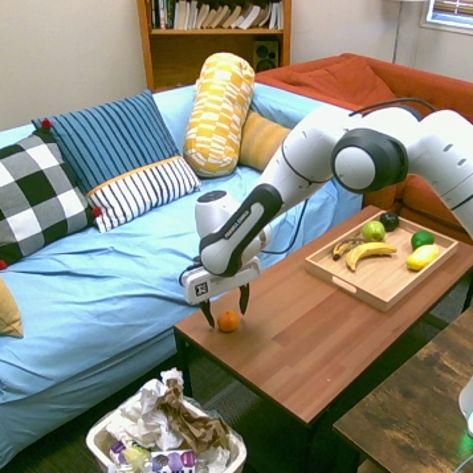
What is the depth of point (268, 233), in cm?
114.9
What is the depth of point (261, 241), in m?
1.133
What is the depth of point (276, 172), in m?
0.967
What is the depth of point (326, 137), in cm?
89.0
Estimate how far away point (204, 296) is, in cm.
125.3
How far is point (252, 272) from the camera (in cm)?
130.0
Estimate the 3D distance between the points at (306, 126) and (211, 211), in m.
0.324
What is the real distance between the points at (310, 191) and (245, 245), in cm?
16.8
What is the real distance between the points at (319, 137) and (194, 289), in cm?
50.9
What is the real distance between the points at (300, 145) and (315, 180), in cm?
7.5
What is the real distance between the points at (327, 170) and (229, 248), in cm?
25.5
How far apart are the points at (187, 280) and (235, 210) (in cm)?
20.8
